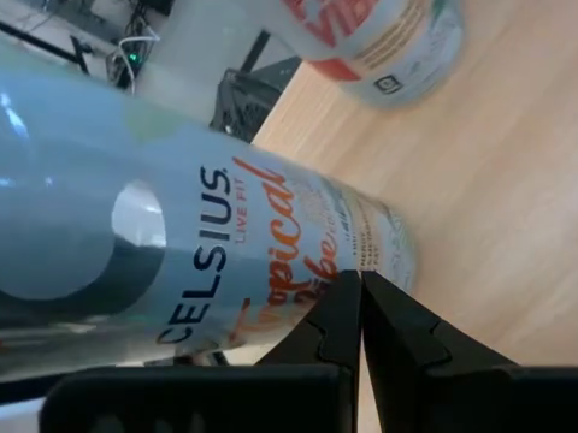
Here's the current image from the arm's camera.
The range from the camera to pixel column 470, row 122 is 0.134 meters.
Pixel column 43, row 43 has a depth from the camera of 2.319 meters.
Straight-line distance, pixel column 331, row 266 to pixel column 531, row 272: 0.066 meters.
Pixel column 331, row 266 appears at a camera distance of 0.097 meters.
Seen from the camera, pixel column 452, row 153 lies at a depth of 0.136 meters.
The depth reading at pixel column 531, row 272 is 0.113 meters.
